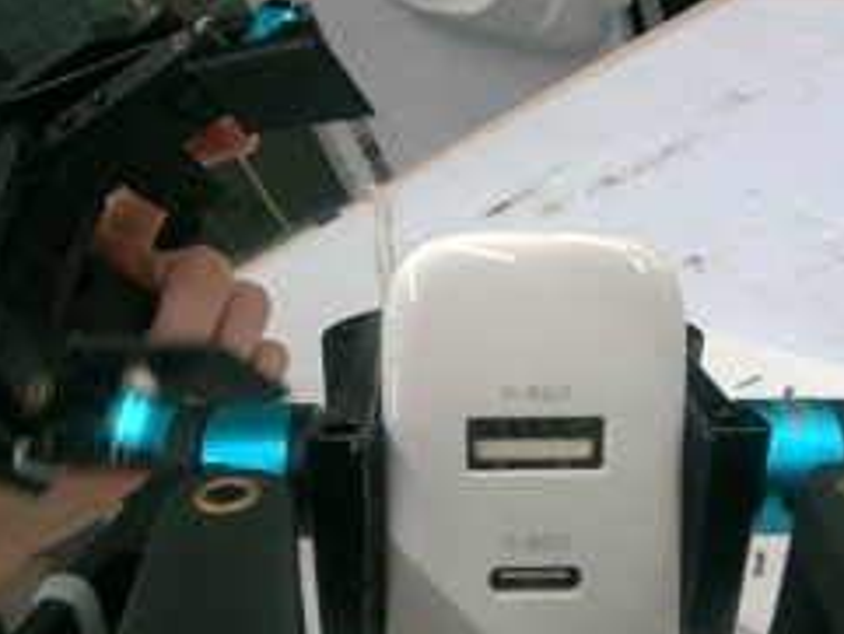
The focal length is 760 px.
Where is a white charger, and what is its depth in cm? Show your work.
Location: (534, 327)
Endpoints: (386, 483), (677, 483)
Apparent span = 677 - 386 = 291 px
Actual span ~ 3.4 cm
Depth = focal length * actual span / apparent span = 760 * 3.4 / 291 = 8.9 cm
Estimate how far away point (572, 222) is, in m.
0.429
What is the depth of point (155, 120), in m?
0.186
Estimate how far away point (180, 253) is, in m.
0.226
